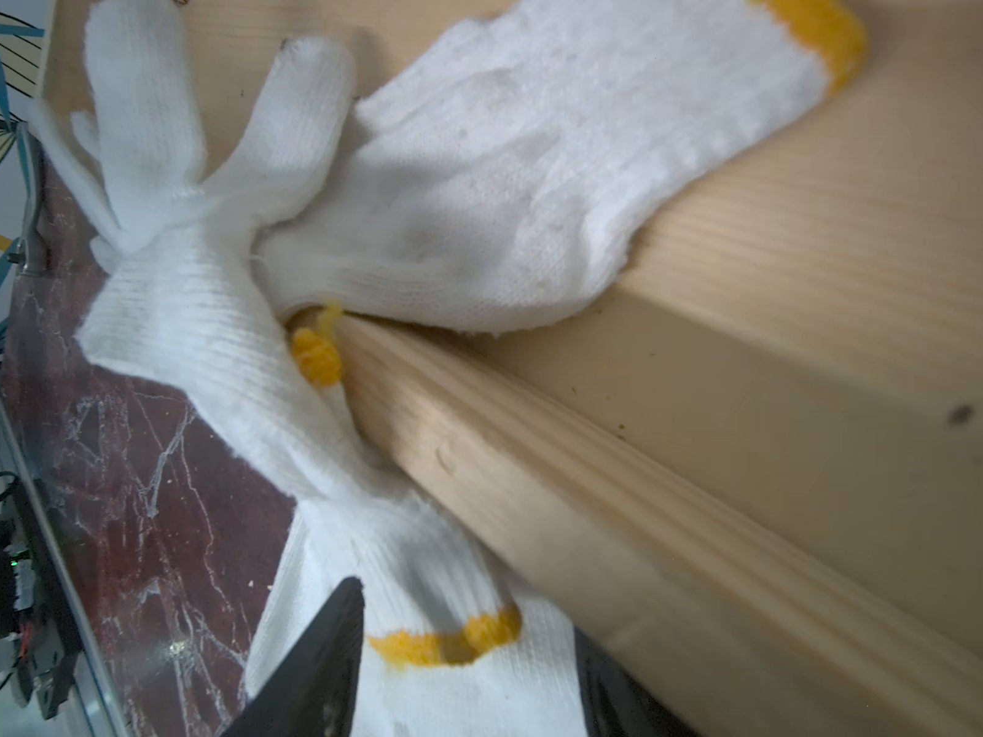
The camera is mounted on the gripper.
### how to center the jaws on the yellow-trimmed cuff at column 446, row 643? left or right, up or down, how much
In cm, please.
0.5 to the left, 0.8 down

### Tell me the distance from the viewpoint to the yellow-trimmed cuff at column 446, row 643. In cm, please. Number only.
9.5

